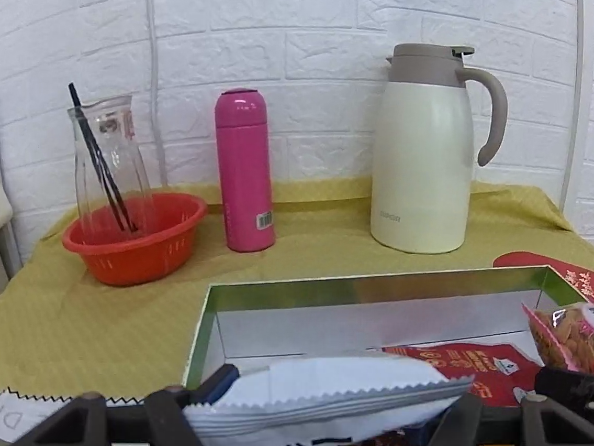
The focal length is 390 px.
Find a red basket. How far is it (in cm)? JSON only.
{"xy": [138, 261], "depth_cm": 38.6}
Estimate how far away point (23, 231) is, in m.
0.514
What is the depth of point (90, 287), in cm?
40.2
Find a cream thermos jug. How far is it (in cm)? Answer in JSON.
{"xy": [423, 152], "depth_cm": 43.0}
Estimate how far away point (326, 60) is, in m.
0.470
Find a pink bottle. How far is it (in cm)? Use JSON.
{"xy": [240, 109], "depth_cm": 41.0}
